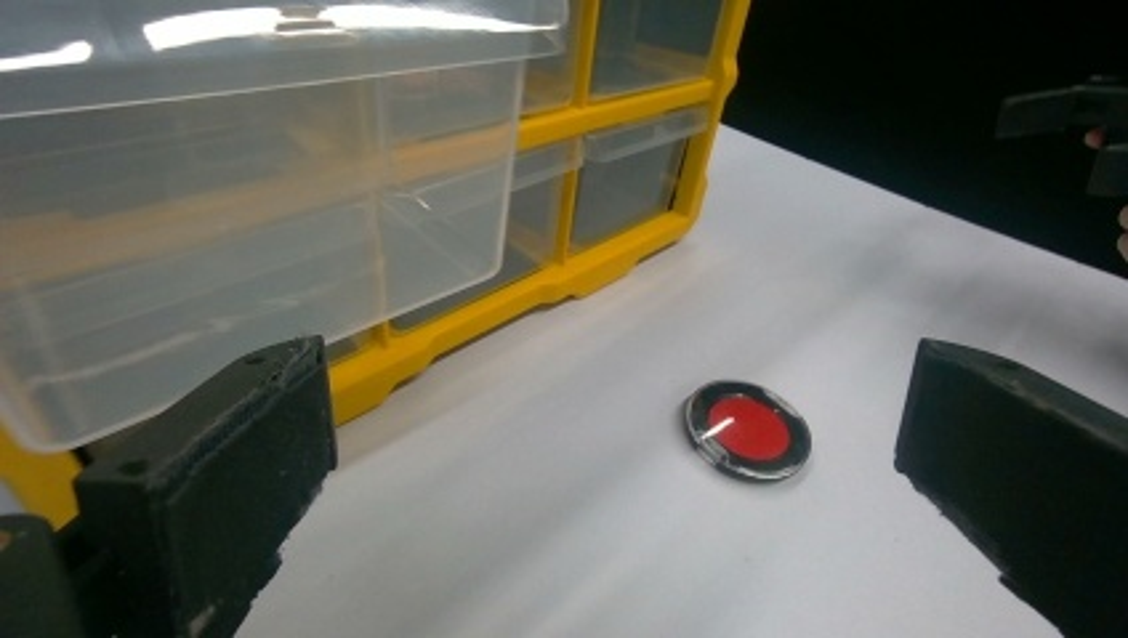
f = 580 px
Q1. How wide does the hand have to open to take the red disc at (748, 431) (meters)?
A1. 0.039 m.

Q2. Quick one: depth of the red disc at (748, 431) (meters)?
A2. 0.287 m.

